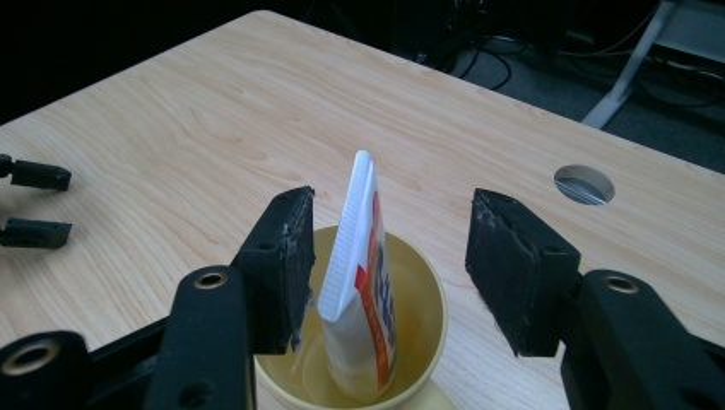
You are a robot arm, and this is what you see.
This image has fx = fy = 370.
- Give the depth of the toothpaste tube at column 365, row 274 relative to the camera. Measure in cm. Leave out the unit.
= 10.9
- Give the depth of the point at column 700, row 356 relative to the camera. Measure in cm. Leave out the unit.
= 5.2
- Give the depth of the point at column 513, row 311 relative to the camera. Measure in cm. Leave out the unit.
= 7.9
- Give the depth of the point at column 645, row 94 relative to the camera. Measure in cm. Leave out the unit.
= 149.6
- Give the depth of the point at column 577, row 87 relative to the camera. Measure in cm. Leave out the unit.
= 153.6
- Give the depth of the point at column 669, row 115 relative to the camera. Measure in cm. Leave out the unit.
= 140.9
